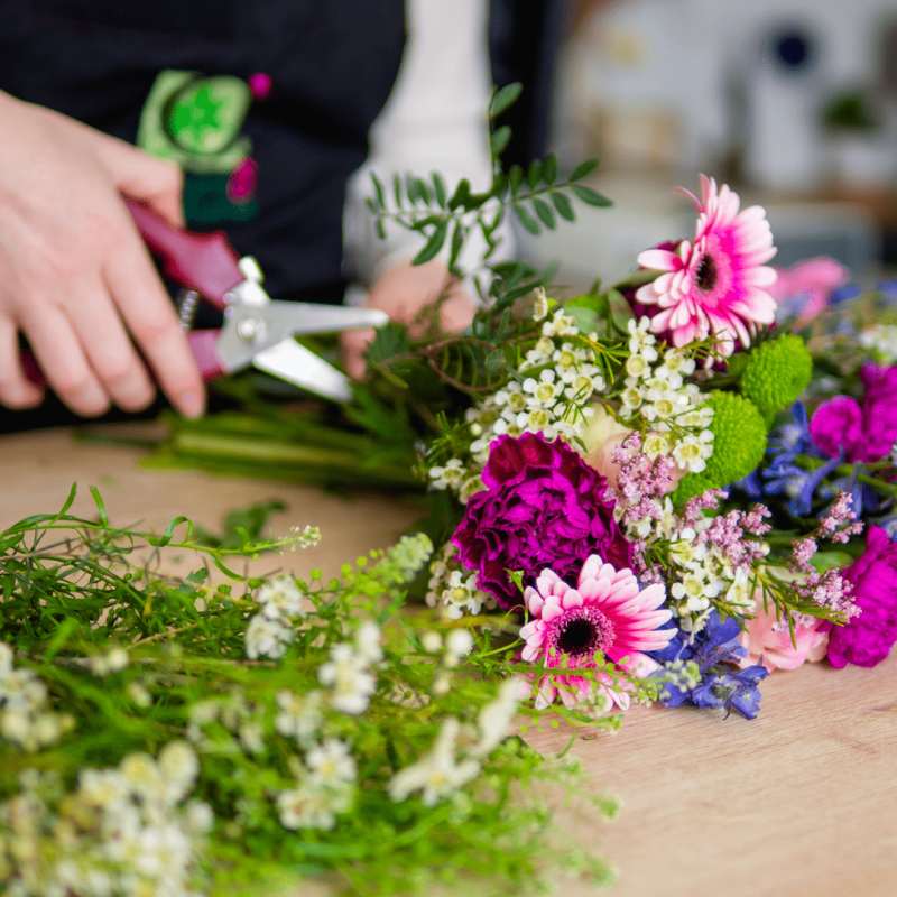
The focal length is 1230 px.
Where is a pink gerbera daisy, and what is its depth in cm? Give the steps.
Pixel: (714, 274)
Endpoints: (681, 345), (737, 195)
Apparent span = √((737 - 681)² + (345 - 195)²) = 160 px
Actual span ≈ 6.1 cm
Depth = focal length · actual span / apparent span = 1230 · 6.1 / 160 = 46.9 cm
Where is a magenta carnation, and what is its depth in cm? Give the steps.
Pixel: (537, 516)
Endpoints: (459, 547), (604, 489)
Apparent span = √((604 - 459)² + (547 - 489)²) = 156 px
Actual span ≈ 5.7 cm
Depth = focal length · actual span / apparent span = 1230 · 5.7 / 156 = 44.9 cm
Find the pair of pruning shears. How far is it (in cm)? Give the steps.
Pixel: (246, 312)
Endpoints: (128, 207), (350, 386)
Apparent span = √((350 - 128)² + (386 - 207)²) = 285 px
Actual span ≈ 14.6 cm
Depth = focal length · actual span / apparent span = 1230 · 14.6 / 285 = 63.0 cm
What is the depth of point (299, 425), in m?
0.661
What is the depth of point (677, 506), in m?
0.475
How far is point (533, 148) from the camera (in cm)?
87.0
